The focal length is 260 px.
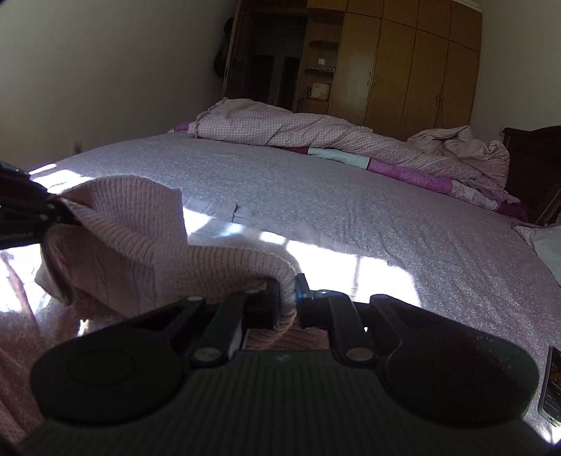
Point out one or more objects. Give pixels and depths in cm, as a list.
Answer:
- wardrobe (403,67): 227.2 cm

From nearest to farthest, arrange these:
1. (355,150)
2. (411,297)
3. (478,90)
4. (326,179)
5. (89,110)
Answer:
(411,297) → (326,179) → (355,150) → (89,110) → (478,90)

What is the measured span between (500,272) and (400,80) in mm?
2602

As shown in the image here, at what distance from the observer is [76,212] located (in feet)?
0.478

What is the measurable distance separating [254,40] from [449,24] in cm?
265.7

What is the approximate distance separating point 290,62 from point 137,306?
4.158 meters

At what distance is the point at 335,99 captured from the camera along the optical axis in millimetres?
2654

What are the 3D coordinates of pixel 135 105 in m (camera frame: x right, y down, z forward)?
(-1.310, -0.991, 1.849)

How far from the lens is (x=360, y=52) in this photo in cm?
233.7

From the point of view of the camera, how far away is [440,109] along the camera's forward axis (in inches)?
92.43

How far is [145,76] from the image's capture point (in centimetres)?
182.4

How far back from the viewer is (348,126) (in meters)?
1.222

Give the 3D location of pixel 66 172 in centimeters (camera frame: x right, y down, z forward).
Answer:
(-64.8, -13.5, 56.1)

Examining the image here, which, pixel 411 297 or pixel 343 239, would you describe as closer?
pixel 411 297

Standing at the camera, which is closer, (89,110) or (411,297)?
(411,297)

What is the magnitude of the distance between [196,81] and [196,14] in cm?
81.4

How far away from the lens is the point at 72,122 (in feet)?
4.292

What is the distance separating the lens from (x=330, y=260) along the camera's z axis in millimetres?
419
